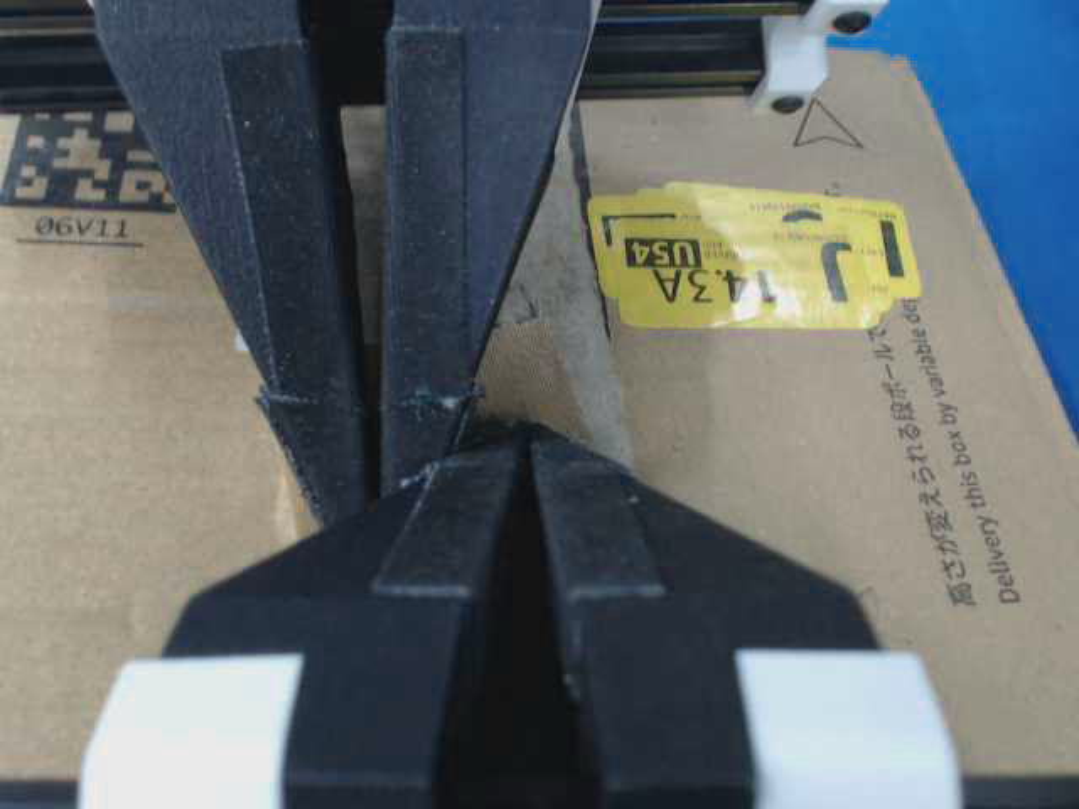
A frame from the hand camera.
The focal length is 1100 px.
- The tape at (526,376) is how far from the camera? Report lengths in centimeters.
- 17.7 cm
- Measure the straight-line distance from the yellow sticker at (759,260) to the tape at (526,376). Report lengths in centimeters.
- 5.2 cm
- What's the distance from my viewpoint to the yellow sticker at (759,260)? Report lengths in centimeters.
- 19.8 cm
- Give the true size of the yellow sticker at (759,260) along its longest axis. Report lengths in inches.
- 2.4 in
